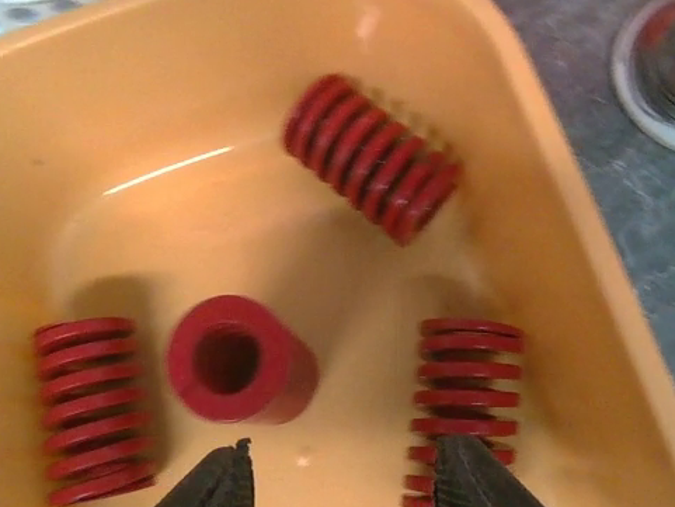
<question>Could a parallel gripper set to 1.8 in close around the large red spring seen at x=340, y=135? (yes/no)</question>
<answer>Yes</answer>
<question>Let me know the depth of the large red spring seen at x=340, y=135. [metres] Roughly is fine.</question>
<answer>Approx. 0.16 m</answer>
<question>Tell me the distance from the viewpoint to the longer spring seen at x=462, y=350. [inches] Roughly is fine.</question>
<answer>Approx. 6 in</answer>
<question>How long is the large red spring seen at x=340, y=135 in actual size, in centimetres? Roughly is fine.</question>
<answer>Approx. 5 cm</answer>
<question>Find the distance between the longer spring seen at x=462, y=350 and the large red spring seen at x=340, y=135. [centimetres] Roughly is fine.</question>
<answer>Approx. 7 cm</answer>
